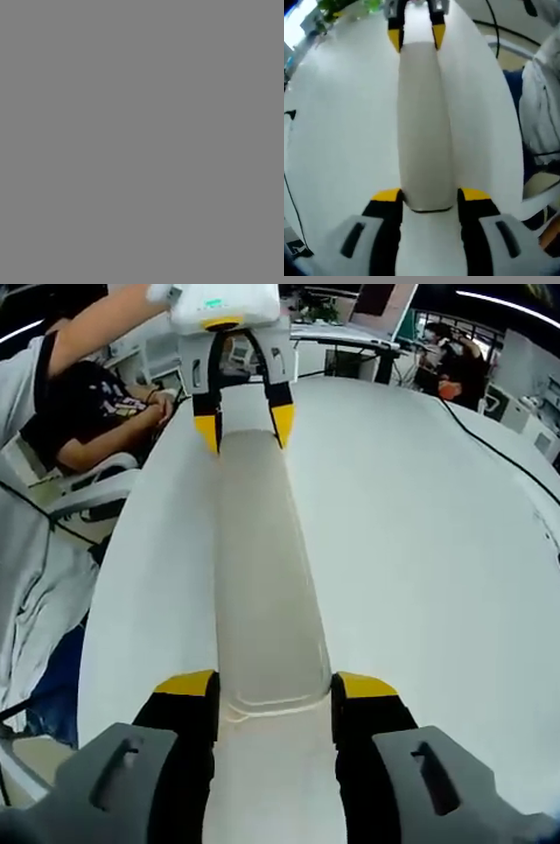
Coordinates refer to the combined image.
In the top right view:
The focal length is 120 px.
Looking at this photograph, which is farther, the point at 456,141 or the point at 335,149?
the point at 335,149

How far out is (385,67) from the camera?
0.189m

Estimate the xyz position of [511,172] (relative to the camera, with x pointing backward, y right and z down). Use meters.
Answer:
(-0.126, 0.122, 0.049)

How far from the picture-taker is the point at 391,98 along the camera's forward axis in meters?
0.171

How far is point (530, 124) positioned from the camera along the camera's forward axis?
0.625 feet

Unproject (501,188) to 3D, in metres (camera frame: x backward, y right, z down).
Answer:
(-0.124, 0.105, 0.068)

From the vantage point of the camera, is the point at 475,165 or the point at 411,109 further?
the point at 475,165

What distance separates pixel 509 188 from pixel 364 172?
20.5 cm

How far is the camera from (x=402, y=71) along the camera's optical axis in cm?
12.7

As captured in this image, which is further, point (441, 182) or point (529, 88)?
point (529, 88)

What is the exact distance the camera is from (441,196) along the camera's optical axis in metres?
0.096

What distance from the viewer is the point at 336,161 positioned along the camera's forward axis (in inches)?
6.42

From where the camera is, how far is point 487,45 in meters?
0.178

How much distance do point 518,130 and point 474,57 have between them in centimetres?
15.2

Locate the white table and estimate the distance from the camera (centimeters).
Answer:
(342, 143), 16.8 centimeters

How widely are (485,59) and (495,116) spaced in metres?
0.122

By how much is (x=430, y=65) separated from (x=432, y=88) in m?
0.036

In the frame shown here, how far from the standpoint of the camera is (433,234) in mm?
123
